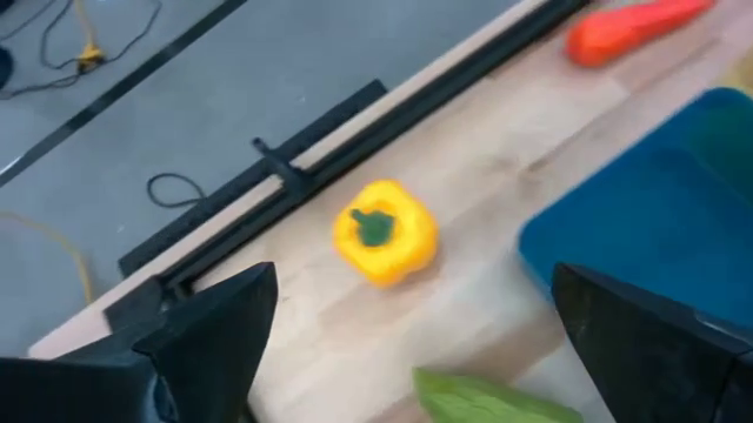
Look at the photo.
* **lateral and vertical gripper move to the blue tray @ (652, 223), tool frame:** 21.1 centimetres right, 5.6 centimetres down.
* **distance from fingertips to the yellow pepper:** 16.4 centimetres.
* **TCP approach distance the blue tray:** 19.1 centimetres.
